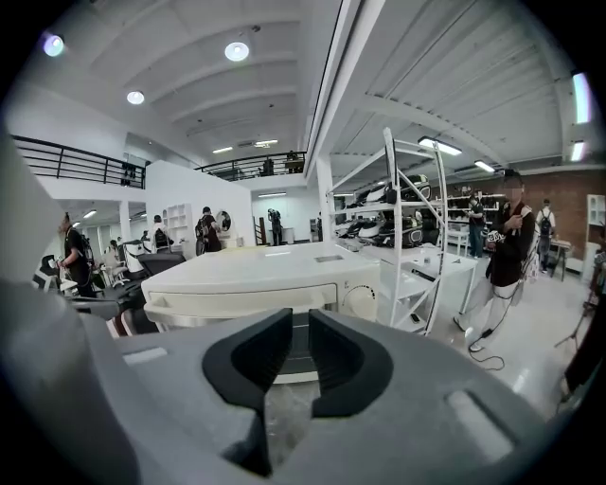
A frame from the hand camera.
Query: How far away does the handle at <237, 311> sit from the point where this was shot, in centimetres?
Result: 18.6 centimetres
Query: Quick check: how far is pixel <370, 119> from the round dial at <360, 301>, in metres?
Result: 2.712 metres
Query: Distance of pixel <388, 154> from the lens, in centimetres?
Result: 84.8 centimetres
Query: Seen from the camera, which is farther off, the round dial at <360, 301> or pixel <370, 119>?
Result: pixel <370, 119>
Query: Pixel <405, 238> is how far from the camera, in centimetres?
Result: 116.7 centimetres
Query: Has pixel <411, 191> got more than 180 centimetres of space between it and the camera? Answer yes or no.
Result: no
